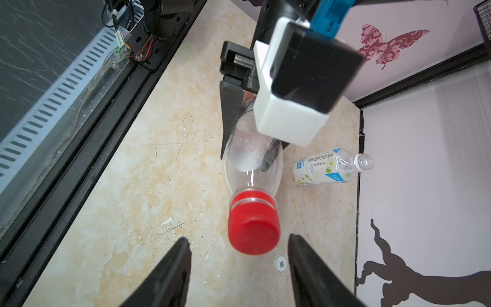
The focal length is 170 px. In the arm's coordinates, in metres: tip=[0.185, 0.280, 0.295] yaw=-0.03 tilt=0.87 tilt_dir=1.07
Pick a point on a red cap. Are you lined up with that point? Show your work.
Red cap: pixel (254, 231)
Where the gripper would land if lowered straight down: (233, 242)
Error right in the image ≈ 0.009 m
Error up in the image ≈ 0.006 m
Image right, in the arm's axes = (cos(yaw), sin(yaw)) = (cos(-0.03), sin(-0.03)) = (1.000, -0.030)
Image up, in the arm's axes = (-sin(yaw), cos(yaw)) = (0.030, 1.000)
Move = error right * image right + error up * image up = 0.009 * (1.000, -0.030) + 0.006 * (0.030, 1.000) = (0.009, 0.006) m
Goal = tip + move = (0.185, 0.280) + (0.009, 0.006) = (0.194, 0.286) m
Distance to move = sqrt(0.009^2 + 0.006^2) = 0.011 m
Lined up (within 0.02 m)? 0.011 < 0.02, so yes
